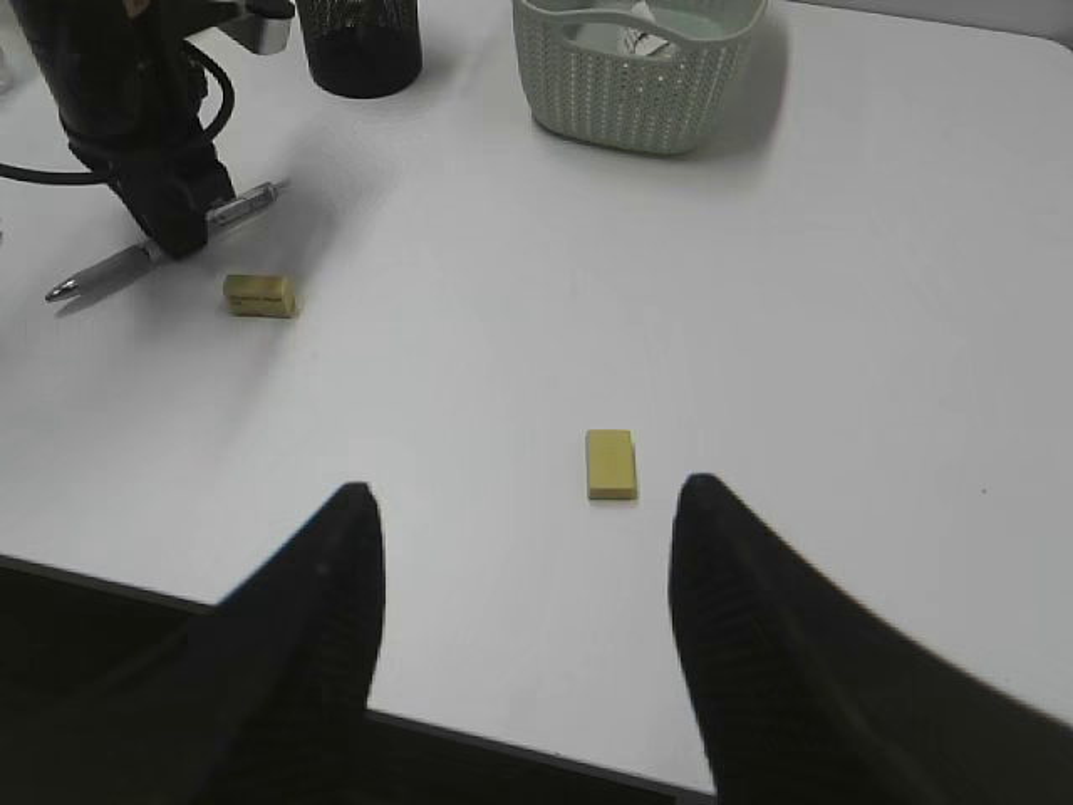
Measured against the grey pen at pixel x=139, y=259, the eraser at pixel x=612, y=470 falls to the right in the image.
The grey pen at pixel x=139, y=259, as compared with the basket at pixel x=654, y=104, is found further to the left in the image.
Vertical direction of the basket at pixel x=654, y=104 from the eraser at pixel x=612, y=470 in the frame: up
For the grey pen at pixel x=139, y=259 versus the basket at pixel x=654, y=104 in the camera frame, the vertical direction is down.
